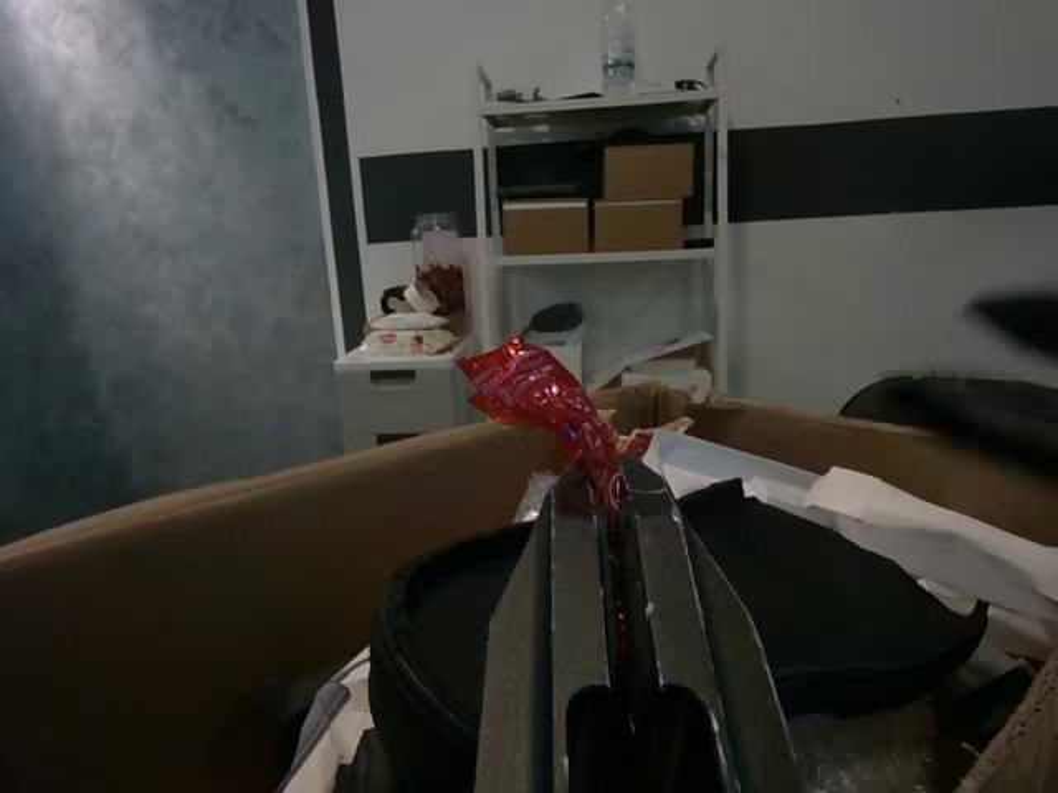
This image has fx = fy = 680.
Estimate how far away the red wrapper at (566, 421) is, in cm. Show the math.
Real size ≈ 2.5 cm
Endpoints: (479, 354), (619, 462)
Size in the image = √((619 − 479)² + (462 − 354)²) = 177 px
Depth = focal length × real size ÷ size in the image = 680 × 2.5 ÷ 177 = 9.6 cm
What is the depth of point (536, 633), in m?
0.07
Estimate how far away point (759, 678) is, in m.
0.07
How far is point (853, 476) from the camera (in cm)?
34.4
